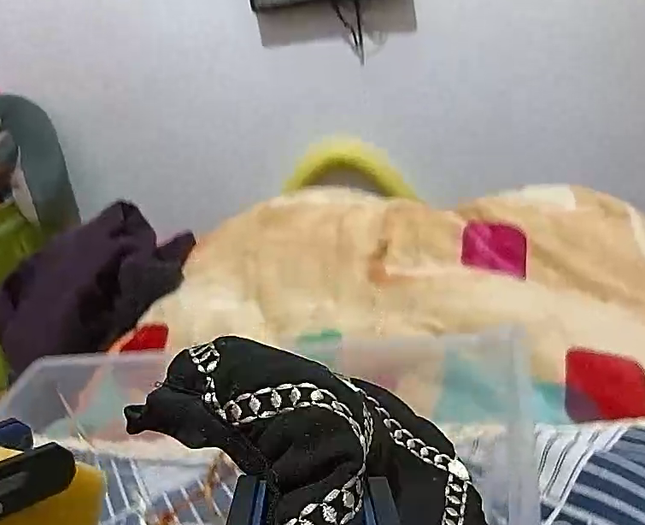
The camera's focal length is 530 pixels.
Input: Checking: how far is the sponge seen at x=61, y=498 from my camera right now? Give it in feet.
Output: approx. 0.6 ft
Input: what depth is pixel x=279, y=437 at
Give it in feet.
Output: approx. 0.4 ft
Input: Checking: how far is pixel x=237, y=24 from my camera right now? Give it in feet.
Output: approx. 4.5 ft
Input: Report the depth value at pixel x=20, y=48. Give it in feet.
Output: approx. 4.8 ft
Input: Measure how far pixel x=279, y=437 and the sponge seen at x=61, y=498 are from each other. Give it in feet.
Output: approx. 0.4 ft
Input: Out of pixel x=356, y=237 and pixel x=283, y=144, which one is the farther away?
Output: pixel x=283, y=144
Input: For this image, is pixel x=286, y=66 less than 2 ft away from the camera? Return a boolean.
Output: false
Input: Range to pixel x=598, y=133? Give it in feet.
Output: approx. 4.2 ft
